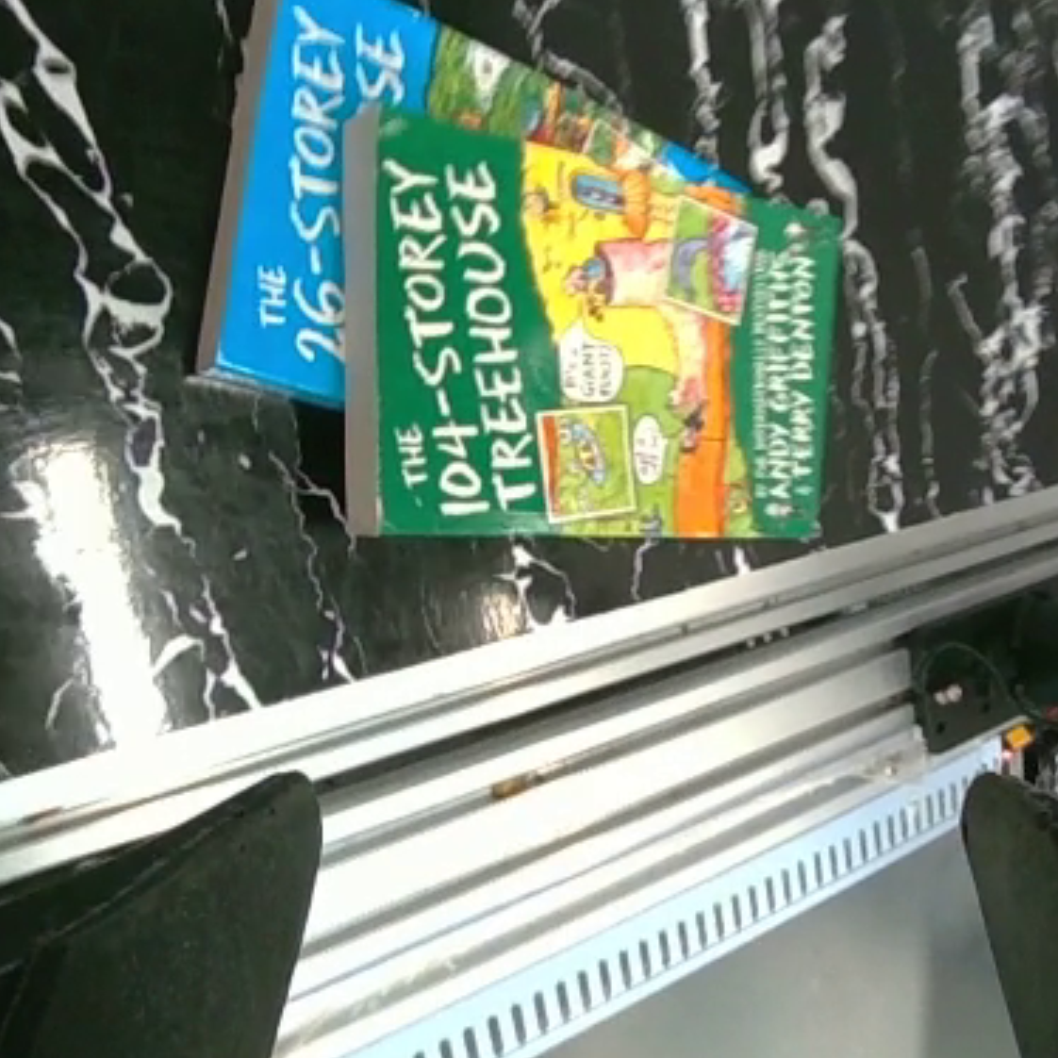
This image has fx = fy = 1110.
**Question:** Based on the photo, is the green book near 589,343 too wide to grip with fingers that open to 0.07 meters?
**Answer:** yes

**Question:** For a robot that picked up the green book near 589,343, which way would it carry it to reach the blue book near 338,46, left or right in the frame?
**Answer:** left

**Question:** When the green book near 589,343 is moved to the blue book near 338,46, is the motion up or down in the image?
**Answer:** up

